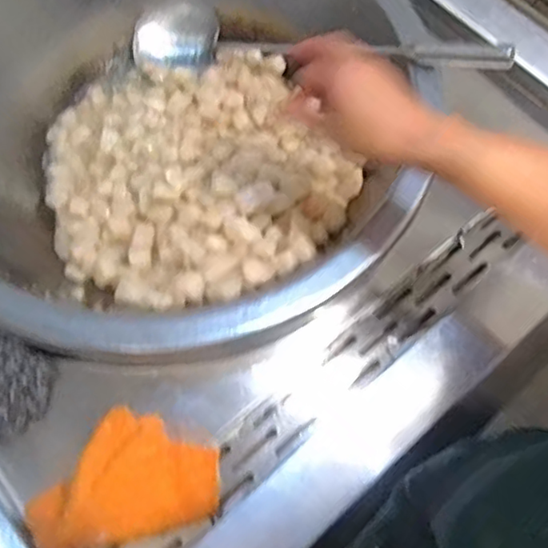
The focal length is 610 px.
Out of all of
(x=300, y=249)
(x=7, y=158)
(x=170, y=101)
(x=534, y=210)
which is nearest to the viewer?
(x=534, y=210)

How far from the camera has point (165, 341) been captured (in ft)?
1.733

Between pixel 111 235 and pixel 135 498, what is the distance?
11.69 inches

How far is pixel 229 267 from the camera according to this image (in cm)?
61.4

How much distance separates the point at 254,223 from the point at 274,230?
0.033 m

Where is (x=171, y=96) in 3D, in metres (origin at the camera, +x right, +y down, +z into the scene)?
(-0.131, -0.227, 0.778)

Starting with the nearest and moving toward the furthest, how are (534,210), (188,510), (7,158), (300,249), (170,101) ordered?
1. (534,210)
2. (188,510)
3. (300,249)
4. (7,158)
5. (170,101)

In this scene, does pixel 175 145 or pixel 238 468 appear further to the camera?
pixel 175 145

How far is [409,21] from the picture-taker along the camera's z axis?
0.685 meters

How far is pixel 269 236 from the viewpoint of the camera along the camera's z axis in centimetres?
62.4

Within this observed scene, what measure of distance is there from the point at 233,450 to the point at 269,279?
0.166m

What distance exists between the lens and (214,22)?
814 millimetres

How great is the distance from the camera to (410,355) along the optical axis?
1.925 feet

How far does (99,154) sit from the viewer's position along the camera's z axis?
75.9cm

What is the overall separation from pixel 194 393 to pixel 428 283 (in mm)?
259

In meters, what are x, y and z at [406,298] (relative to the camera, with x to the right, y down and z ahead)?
(0.136, 0.025, 0.624)

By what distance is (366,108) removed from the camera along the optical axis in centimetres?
44.8

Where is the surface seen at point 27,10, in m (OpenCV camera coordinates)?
(-0.302, -0.324, 0.748)

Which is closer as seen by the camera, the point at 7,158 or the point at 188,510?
the point at 188,510

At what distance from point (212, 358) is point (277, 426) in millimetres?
88

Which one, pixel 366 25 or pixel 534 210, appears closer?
pixel 534 210

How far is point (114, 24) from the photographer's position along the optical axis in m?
0.804

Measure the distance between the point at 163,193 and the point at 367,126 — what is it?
0.308 m
